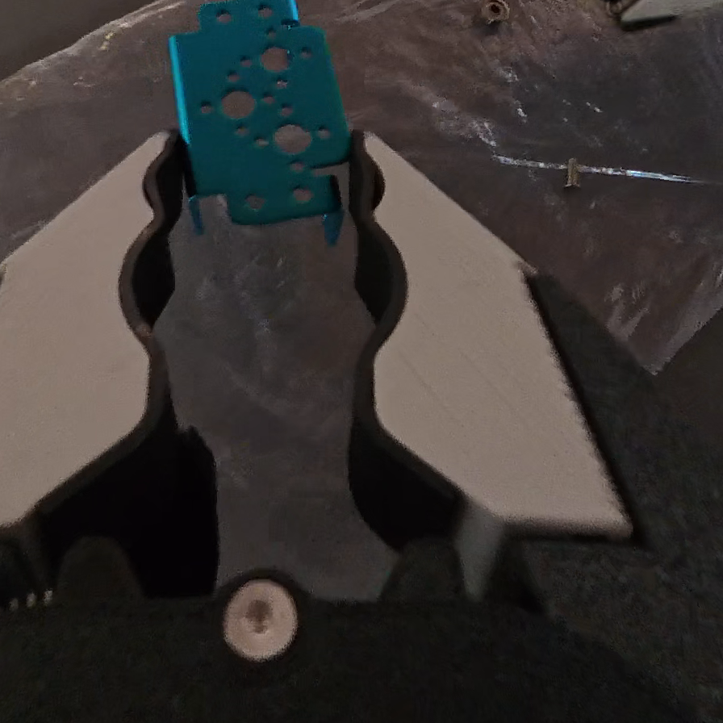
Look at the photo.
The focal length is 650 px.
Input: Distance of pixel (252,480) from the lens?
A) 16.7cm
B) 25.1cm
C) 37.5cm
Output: A
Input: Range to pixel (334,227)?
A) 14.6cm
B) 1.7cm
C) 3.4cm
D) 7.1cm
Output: A
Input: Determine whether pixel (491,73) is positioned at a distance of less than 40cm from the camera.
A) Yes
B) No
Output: A
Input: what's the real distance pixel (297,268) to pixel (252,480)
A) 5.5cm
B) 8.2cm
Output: A
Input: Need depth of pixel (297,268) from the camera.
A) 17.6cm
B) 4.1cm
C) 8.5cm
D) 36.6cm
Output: A
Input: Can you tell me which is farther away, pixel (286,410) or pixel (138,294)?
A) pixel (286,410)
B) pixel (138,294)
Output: A
